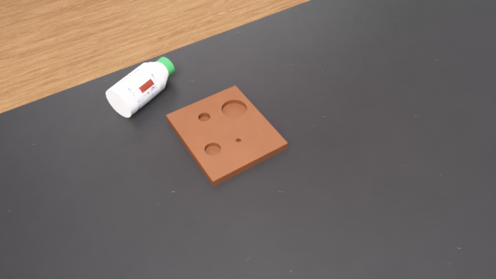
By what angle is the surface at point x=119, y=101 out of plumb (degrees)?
1
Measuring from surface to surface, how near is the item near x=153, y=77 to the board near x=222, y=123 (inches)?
1.5
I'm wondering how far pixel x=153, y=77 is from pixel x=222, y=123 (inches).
4.9
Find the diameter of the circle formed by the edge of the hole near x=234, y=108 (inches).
1.5
